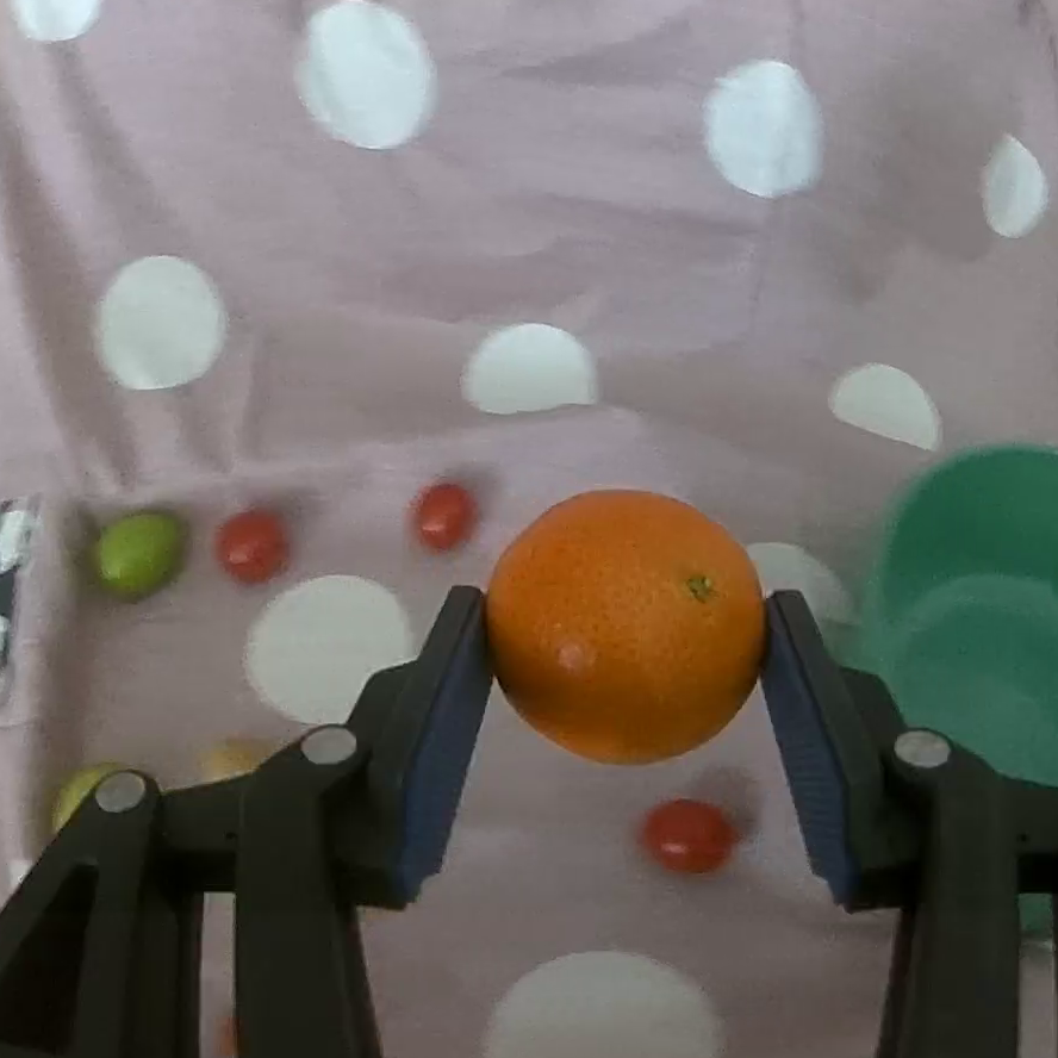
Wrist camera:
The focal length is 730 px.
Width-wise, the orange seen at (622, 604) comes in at 1.6 inches.
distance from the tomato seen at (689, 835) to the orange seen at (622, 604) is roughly 6.0 inches
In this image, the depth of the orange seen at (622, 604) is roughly 3.9 inches.
